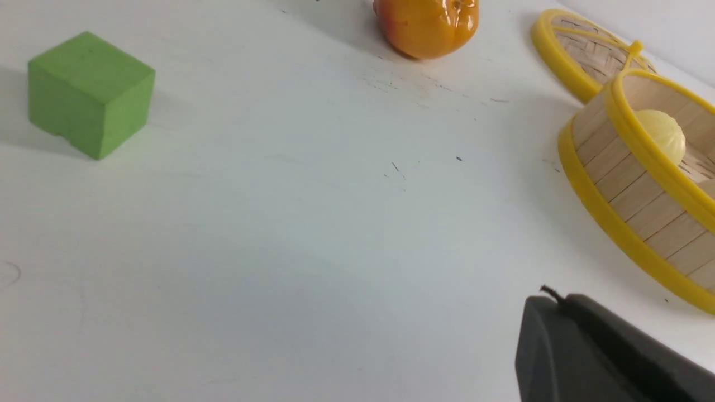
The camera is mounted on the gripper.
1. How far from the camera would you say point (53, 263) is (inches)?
Roughly 7.2 in from the viewpoint.
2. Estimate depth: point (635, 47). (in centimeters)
Somewhere near 58.0 cm.
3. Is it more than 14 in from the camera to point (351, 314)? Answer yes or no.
no
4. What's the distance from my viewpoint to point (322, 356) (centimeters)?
It's 20.6 cm away.
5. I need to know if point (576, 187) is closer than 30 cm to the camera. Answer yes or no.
no
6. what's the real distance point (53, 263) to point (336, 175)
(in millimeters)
144 mm
